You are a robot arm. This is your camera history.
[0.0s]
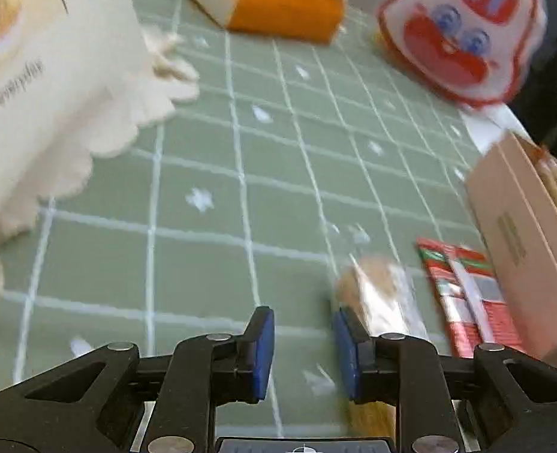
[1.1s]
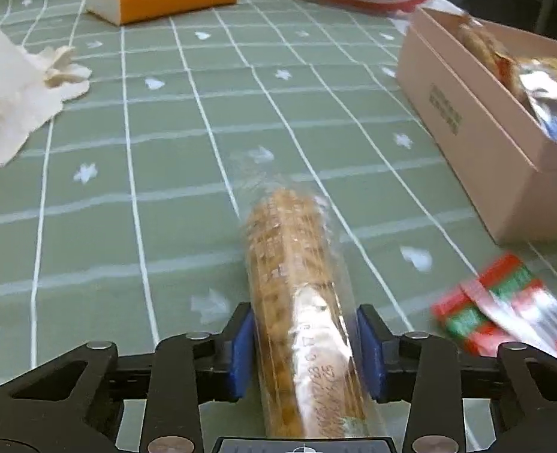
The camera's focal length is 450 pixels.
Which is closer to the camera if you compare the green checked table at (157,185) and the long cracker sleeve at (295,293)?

long cracker sleeve

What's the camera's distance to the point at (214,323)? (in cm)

17.4

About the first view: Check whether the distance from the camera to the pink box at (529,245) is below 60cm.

Yes.

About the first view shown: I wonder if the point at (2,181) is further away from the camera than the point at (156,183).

No.

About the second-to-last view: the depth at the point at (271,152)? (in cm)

29.4

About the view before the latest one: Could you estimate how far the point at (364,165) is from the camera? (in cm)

33.2

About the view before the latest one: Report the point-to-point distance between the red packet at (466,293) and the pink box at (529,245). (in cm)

6.7

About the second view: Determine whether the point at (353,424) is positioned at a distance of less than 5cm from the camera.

No.

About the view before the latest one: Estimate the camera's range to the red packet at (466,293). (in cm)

26.5

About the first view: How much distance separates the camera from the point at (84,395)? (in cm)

7.3

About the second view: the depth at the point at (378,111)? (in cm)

31.5

